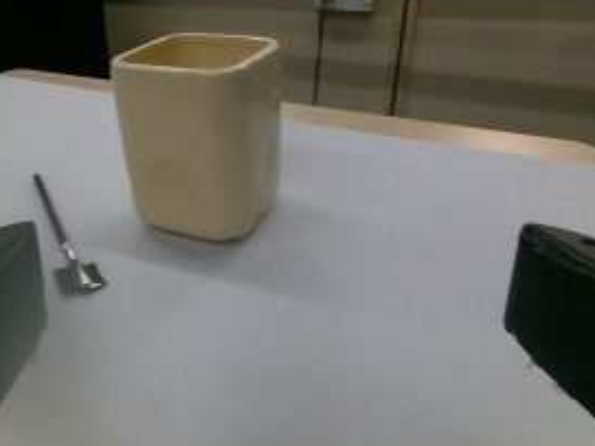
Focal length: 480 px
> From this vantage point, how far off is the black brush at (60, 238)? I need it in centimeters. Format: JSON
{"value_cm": 28.6}
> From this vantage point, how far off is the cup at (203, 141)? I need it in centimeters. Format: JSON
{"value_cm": 24.9}
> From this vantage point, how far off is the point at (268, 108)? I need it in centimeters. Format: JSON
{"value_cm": 27.8}
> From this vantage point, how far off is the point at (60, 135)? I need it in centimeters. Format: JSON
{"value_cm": 43.1}
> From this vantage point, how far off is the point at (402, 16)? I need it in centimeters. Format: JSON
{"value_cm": 138.2}
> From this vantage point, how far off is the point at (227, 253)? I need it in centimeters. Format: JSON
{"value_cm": 28.7}
